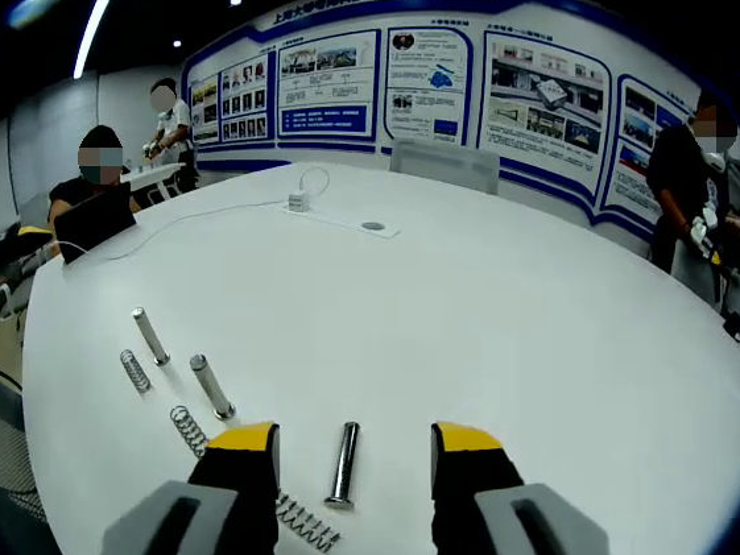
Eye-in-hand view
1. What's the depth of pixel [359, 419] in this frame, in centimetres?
17.4 centimetres
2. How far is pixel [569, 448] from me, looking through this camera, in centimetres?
14.4 centimetres
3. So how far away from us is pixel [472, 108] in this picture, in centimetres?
164.8 centimetres
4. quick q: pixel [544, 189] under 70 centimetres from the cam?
no
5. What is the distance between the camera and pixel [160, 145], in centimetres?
179.5 centimetres
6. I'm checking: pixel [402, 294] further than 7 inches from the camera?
yes
